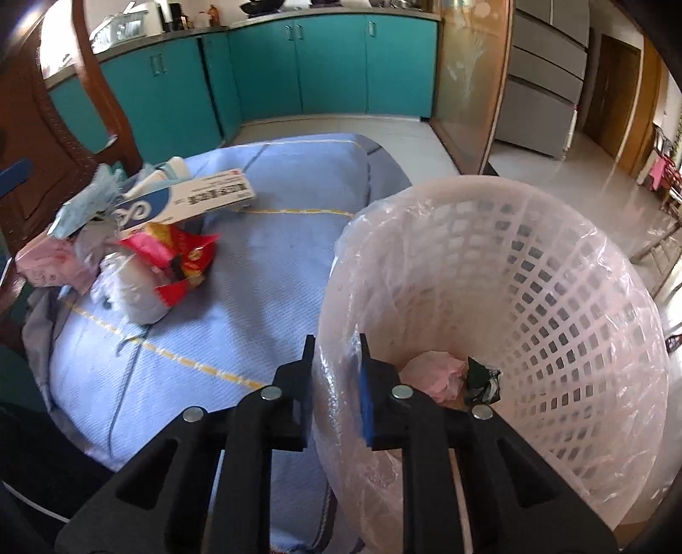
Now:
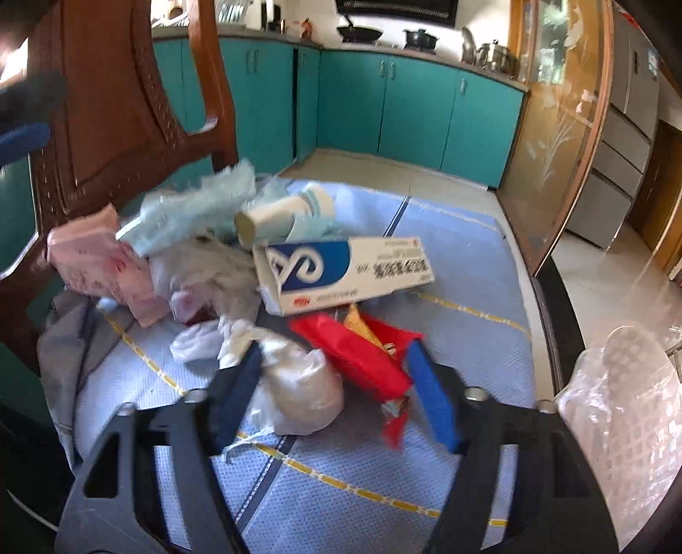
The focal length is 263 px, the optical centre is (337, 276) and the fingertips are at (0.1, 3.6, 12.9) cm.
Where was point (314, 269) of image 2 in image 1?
[144, 211]
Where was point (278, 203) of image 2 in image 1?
[145, 180]
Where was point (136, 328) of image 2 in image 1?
[79, 298]
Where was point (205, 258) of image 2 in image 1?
[97, 229]
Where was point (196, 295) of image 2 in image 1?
[95, 254]
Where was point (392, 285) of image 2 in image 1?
[206, 206]
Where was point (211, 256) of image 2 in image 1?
[101, 228]
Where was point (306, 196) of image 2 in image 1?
[163, 168]
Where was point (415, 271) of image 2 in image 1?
[233, 192]
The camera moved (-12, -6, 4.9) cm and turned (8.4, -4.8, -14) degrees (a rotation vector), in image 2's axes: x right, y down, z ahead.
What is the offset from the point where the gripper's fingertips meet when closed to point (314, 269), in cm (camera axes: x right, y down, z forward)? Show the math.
Same point in image 1: (144, 211)
Lens distortion: too large to triangulate
Depth by eye ~ 14.4 cm
Right of the camera = (x - centre x) * depth / focal length = (314 - 337) * 14.4 / 263 = -1.3 cm
Down from the camera = (y - centre y) * depth / focal length = (269 - 276) * 14.4 / 263 = -0.4 cm
From the fingertips = (right, down, depth) - fingertips = (-1.3, -0.4, 14.4) - (0.1, 3.6, 12.9) = (-1.4, -4.0, 1.5) cm
If I closed now, would that point be between the fingertips? no
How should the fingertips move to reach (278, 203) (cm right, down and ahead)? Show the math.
Same point in image 1: (145, 180)
Lens distortion: too large to triangulate
Depth by eye ~ 20.6 cm
Right of the camera ~ -4.8 cm
Down from the camera ~ -6.0 cm
From the fingertips = (right, down, depth) - fingertips = (-4.8, -6.0, 20.6) - (0.1, 3.6, 12.9) = (-4.9, -9.6, 7.7) cm
If I closed now, would that point be between the fingertips? no
